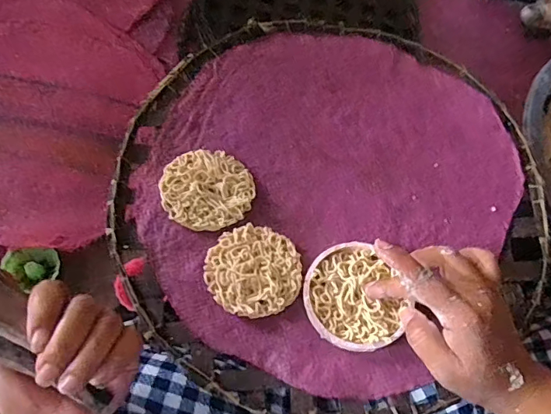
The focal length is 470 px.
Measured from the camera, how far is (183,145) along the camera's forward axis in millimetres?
422

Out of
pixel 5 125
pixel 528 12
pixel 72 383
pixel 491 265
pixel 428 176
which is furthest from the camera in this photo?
pixel 528 12

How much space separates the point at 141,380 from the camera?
35.9cm

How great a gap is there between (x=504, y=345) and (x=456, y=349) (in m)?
0.037

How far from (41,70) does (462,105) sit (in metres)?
0.563

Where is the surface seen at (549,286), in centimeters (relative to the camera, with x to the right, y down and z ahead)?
(31.2, 9.0, 52.1)

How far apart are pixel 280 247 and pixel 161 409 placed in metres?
0.152

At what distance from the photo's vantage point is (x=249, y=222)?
394 mm

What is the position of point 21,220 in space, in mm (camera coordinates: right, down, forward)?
(-310, 17, 582)

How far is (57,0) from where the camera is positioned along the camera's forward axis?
716 millimetres

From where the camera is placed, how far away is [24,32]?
690 mm

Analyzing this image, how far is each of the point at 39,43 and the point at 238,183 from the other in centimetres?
46.5

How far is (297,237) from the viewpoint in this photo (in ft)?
1.312

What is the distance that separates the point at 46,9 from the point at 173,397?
2.026ft

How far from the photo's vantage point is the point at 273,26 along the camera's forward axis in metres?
0.483

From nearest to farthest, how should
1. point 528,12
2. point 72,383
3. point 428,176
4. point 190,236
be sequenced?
point 72,383 < point 190,236 < point 428,176 < point 528,12

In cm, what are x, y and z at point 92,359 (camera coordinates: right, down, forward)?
(-10.4, 8.7, 26.9)

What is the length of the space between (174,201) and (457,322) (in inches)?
9.35

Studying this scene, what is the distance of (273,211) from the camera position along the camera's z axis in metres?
0.408

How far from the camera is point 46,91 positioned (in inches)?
26.05

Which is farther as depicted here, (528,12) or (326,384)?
(528,12)

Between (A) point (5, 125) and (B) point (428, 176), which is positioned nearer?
(B) point (428, 176)
